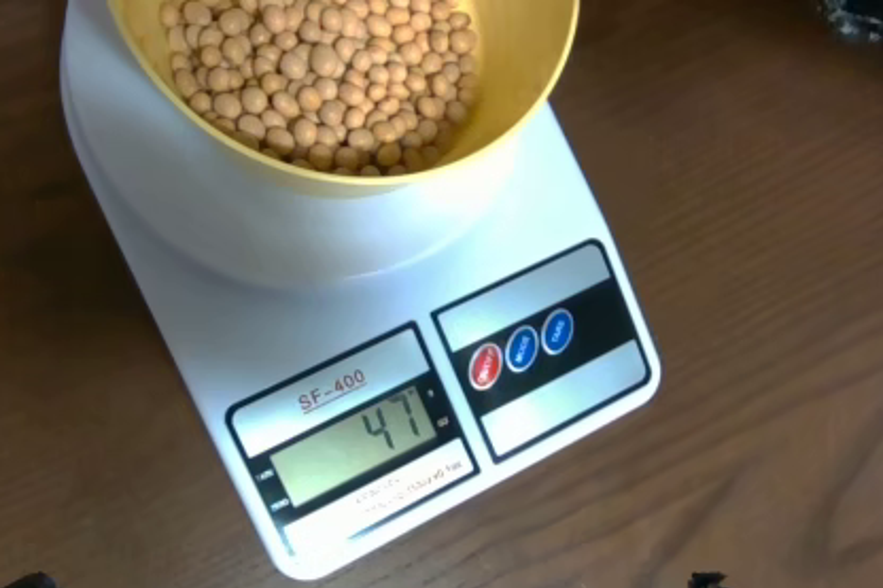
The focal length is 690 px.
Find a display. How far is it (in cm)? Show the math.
Position in the image: (389, 427)
Edges: (283, 481), (426, 409)
Span in pixels = √((426 − 283)² + (481 − 409)²) = 160 px
Actual span ≈ 5.2 cm
Depth = focal length × actual span ÷ span in pixels = 690 × 5.2 ÷ 160 = 22.4 cm
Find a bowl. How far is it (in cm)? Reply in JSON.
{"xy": [521, 39], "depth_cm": 19.6}
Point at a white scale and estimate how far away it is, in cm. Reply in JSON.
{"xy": [404, 327], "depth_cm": 22.6}
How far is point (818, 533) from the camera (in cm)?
27.4
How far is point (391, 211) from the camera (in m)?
0.20
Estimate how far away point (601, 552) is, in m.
0.26
